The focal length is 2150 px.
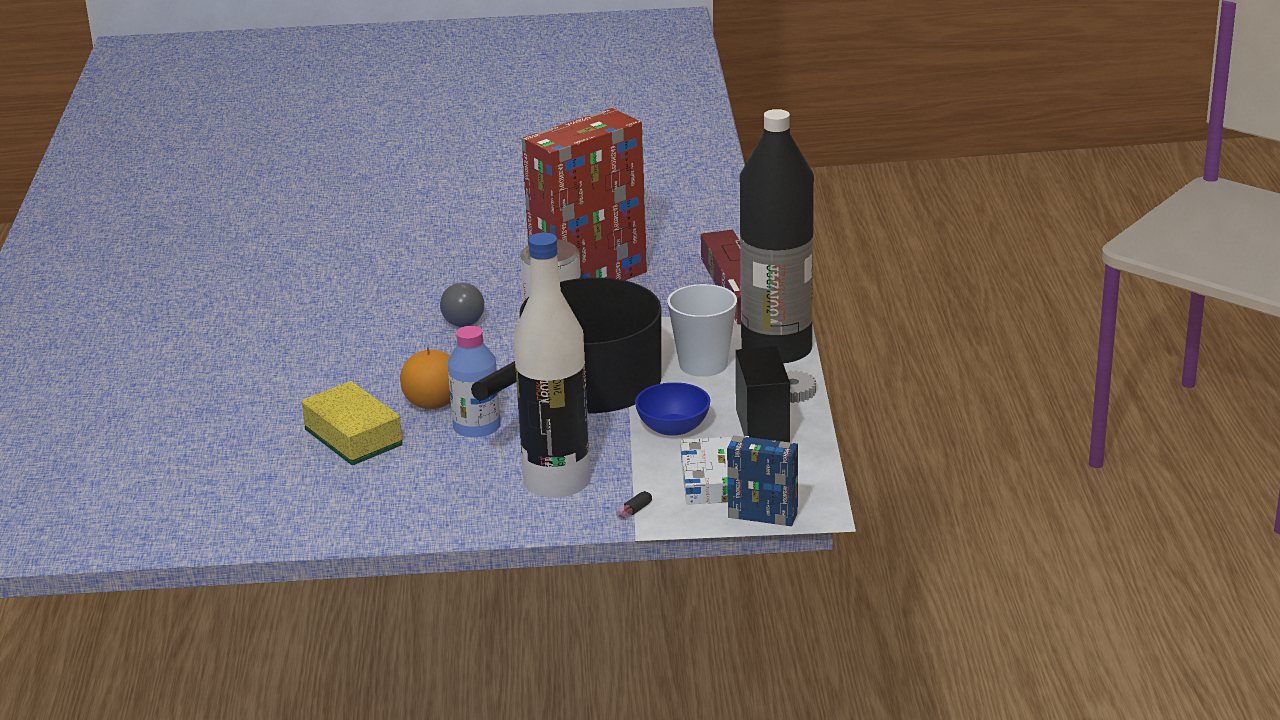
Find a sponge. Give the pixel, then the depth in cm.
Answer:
(352, 422), 246.9 cm

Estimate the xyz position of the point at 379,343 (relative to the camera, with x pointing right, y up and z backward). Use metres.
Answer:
(-0.328, 0.021, -2.716)

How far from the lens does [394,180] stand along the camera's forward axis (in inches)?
123.86

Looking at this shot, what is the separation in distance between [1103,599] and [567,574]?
0.947 m

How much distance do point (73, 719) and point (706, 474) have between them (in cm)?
162.4

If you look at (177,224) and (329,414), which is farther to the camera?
(177,224)

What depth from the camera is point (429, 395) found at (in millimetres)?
2533

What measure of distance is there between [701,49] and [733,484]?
55.09 inches

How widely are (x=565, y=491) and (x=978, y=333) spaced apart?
236.6cm

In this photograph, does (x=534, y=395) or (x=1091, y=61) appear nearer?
(x=534, y=395)

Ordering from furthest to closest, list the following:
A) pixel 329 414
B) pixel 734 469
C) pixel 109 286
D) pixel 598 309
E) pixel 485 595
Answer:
pixel 485 595, pixel 109 286, pixel 598 309, pixel 329 414, pixel 734 469

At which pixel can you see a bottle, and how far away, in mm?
(777, 243), 2558 mm

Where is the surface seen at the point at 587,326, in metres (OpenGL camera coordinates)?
(-0.065, 0.042, -2.675)

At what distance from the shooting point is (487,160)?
3198 millimetres

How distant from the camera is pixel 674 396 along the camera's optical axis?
2.538m

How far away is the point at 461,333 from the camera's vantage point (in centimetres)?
247.1

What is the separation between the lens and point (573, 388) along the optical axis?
2336mm

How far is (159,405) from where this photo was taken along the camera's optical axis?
2.598 meters

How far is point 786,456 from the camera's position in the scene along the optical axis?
7.496 ft
